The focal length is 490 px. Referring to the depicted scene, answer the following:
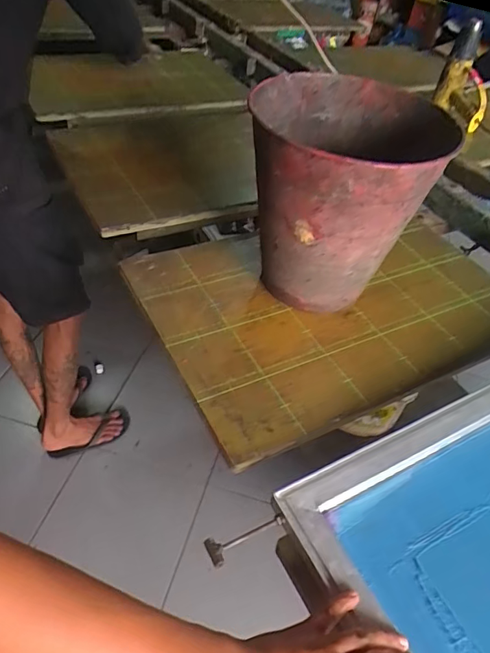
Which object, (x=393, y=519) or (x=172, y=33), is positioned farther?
(x=172, y=33)

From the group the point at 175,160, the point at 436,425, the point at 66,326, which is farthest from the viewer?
the point at 66,326

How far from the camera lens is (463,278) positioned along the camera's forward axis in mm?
818

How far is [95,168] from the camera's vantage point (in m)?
1.057

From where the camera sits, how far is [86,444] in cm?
153.7

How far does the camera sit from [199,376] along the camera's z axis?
2.062ft

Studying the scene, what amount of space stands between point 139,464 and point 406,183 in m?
1.308

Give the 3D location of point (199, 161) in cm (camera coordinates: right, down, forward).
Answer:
(-10.1, -36.6, 107.7)

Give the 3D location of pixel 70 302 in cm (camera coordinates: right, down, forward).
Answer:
(-40.6, -5.7, 112.8)

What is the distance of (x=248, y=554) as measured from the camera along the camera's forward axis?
1.425m

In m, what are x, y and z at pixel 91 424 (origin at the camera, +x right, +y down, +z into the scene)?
(-0.483, 0.309, 1.527)

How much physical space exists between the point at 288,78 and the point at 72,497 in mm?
1375

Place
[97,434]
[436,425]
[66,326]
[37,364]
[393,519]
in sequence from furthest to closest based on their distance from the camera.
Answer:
1. [97,434]
2. [37,364]
3. [66,326]
4. [436,425]
5. [393,519]

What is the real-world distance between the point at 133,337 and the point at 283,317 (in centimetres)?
136.5

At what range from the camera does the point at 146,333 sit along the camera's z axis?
196.9cm

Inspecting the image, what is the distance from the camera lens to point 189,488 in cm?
156.3

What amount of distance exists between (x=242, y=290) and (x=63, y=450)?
1051 millimetres

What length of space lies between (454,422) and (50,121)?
113.0 centimetres

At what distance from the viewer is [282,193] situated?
592 mm

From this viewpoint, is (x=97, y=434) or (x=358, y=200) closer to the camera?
(x=358, y=200)

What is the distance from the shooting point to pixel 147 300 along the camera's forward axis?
717 mm

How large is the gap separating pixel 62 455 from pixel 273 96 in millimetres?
1291

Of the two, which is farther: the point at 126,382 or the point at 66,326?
the point at 126,382
